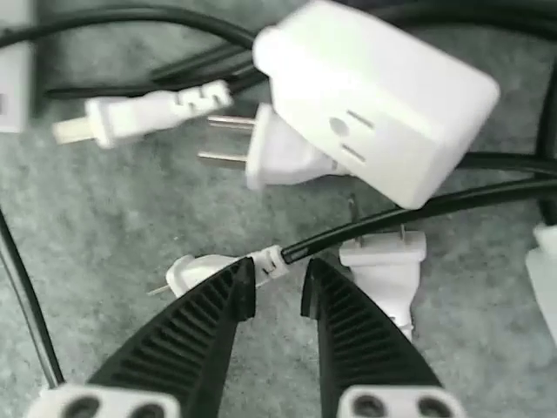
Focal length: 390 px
Prompt: Say how far the small plug near x=196, y=273 is from point x=400, y=84.
Options: 15.9 inches | 7.8 inches | 3.8 inches
Response: 3.8 inches

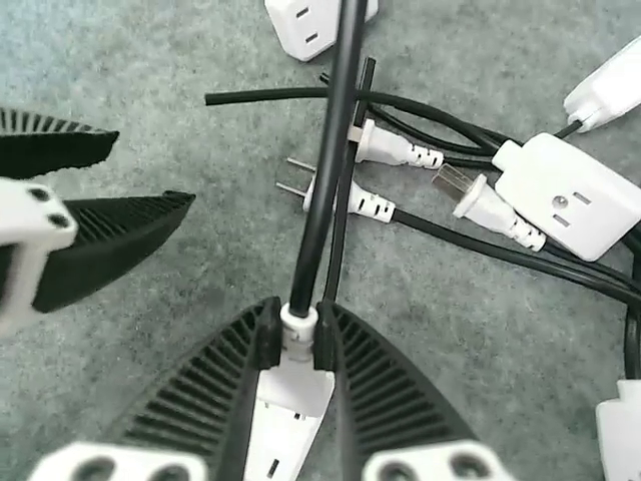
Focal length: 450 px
Prompt: Say how far point x=439, y=383 is from the white socket near x=277, y=437.
Options: 0.6 inches | 1.2 inches | 2.6 inches | 0.3 inches
Response: 2.6 inches

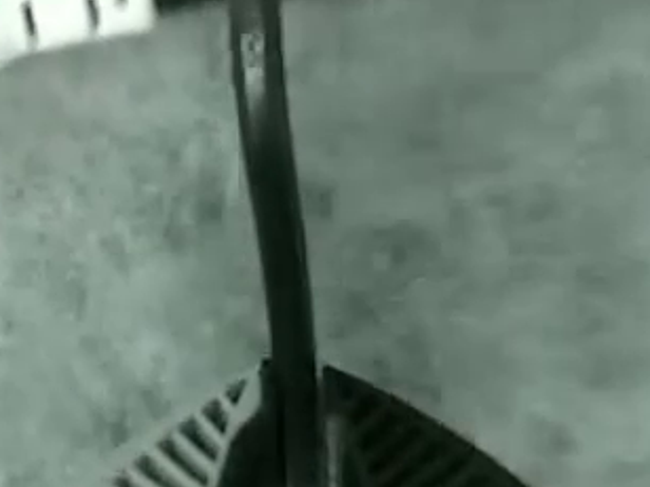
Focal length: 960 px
Prompt: Say how far point x=560, y=327 is from point x=558, y=24.
Options: 3.0 inches | 0.3 inches | 1.4 inches | 0.6 inches
Response: 1.4 inches

